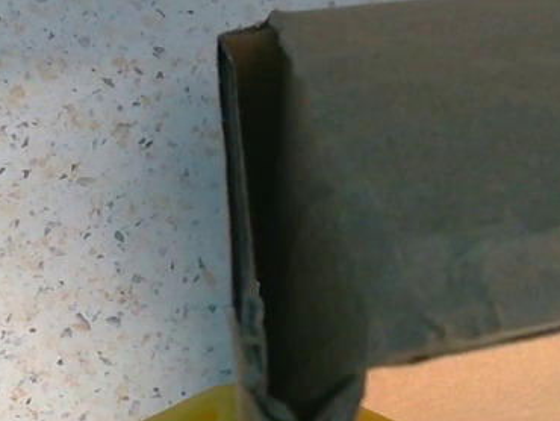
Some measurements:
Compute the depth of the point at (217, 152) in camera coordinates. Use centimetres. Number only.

17.4

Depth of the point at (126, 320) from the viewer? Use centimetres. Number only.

17.8

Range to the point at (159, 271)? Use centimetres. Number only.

17.7

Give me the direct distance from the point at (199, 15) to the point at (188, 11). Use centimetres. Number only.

0.3

